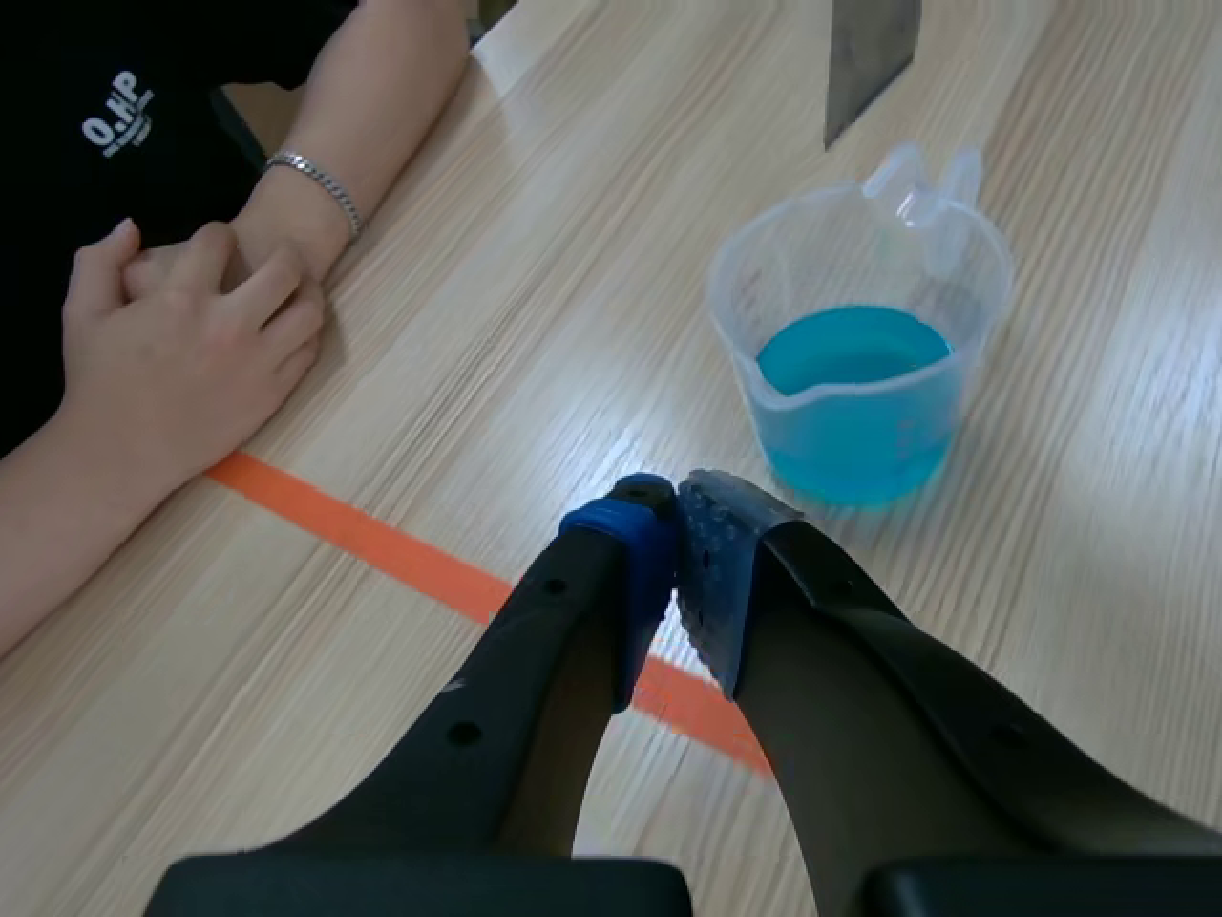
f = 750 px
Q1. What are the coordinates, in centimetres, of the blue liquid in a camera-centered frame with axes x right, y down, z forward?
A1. (8.1, -0.8, 25.0)

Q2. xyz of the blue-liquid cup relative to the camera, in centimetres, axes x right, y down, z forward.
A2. (9.7, -7.0, 29.7)

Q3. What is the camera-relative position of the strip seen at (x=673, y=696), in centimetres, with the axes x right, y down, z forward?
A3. (2.0, 7.9, 26.7)

